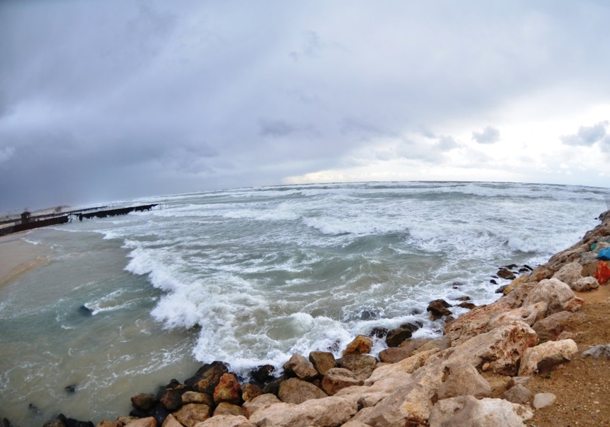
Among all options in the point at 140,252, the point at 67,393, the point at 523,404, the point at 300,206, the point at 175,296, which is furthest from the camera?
the point at 300,206

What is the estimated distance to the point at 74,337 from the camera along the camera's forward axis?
813 cm

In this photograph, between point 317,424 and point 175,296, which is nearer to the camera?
point 317,424

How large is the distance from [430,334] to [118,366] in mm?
7140

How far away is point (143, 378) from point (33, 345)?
151 inches

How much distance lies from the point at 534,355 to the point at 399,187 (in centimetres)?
5569

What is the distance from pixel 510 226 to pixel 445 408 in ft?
59.2

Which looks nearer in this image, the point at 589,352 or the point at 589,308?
the point at 589,352

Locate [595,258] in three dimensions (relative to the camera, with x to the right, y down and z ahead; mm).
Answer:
(6754, 1052, 7227)

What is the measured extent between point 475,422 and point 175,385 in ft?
18.2

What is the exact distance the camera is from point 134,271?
521 inches

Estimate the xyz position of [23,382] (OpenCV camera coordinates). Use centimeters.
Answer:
(-587, 352, 648)

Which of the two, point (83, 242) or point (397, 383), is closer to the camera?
point (397, 383)

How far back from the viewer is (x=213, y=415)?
5438 millimetres

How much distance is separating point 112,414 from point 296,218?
20234 millimetres

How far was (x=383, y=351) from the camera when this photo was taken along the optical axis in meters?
6.64

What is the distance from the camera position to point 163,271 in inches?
489

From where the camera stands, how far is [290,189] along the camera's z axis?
73375 millimetres

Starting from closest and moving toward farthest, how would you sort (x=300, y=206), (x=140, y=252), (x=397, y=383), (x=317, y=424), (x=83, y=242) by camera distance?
(x=317, y=424) → (x=397, y=383) → (x=140, y=252) → (x=83, y=242) → (x=300, y=206)

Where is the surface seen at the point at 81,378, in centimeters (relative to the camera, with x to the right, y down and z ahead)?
(-470, 346, 653)

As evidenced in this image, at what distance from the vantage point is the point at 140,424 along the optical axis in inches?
201

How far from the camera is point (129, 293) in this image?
35.4 feet

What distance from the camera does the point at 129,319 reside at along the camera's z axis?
890cm
